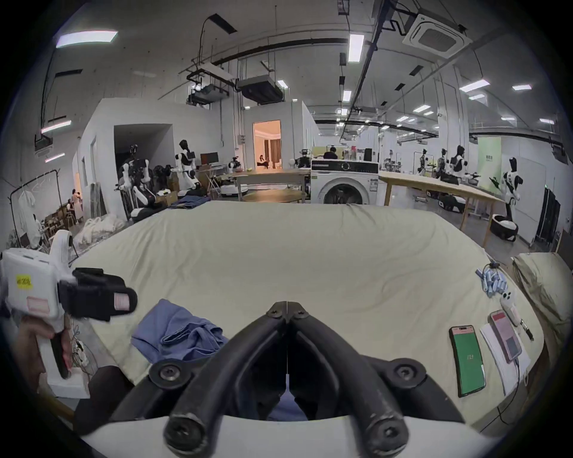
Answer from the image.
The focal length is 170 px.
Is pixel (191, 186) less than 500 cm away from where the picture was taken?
yep
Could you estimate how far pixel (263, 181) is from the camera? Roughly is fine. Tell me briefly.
Pixel (263, 181) has a depth from the camera of 166 cm.
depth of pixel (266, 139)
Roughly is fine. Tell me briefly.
Pixel (266, 139) sits 635 cm from the camera.
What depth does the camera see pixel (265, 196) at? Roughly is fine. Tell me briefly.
Pixel (265, 196) appears at a camera distance of 199 cm.
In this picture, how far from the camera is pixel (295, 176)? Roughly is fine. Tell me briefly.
The camera is separated from pixel (295, 176) by 155 cm.
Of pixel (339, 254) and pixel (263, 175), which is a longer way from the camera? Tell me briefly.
Of pixel (339, 254) and pixel (263, 175), the one sitting further away is pixel (263, 175).
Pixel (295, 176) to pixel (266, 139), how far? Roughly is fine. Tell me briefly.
Pixel (295, 176) and pixel (266, 139) are 585 cm apart.
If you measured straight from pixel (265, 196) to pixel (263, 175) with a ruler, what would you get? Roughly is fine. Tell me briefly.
The distance of pixel (265, 196) from pixel (263, 175) is about 43 cm.
